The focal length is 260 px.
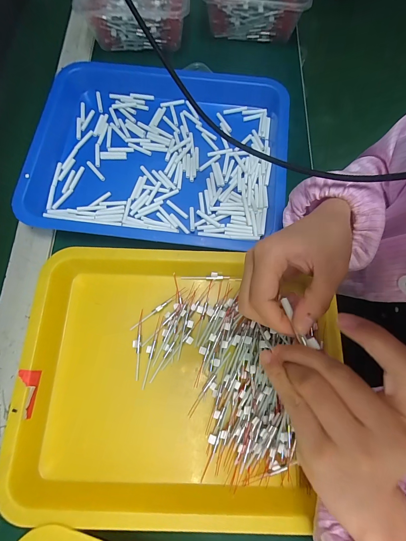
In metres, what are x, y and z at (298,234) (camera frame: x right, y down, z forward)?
(0.071, -0.027, 0.197)

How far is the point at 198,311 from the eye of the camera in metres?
0.31

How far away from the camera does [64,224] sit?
31.9 cm

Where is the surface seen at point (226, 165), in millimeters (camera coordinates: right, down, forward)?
(34, -147, 374)

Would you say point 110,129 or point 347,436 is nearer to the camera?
point 347,436

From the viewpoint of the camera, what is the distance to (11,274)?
329 mm

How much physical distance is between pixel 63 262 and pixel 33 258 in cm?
6.5

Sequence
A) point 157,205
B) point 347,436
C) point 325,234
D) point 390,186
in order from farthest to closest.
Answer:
point 157,205 → point 390,186 → point 325,234 → point 347,436

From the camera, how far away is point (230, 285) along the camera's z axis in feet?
1.06

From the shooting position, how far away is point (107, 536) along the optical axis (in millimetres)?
229

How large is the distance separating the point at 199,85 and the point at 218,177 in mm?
144

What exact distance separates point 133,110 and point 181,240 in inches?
9.05

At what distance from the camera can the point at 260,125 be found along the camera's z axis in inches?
15.30

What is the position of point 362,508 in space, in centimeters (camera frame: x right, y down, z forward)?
(9.7, 14.6, 15.9)

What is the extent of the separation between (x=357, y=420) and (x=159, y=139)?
1.278 ft

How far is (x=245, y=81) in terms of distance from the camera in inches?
14.91

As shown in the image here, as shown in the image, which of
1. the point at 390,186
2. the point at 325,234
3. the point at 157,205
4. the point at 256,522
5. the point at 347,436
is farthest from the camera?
the point at 157,205

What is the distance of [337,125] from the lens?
1.38 m

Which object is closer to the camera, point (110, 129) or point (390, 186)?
point (390, 186)

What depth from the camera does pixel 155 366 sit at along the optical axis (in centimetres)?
29.4

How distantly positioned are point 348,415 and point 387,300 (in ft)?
0.58

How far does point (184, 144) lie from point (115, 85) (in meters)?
0.14

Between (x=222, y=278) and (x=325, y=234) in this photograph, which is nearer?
(x=325, y=234)
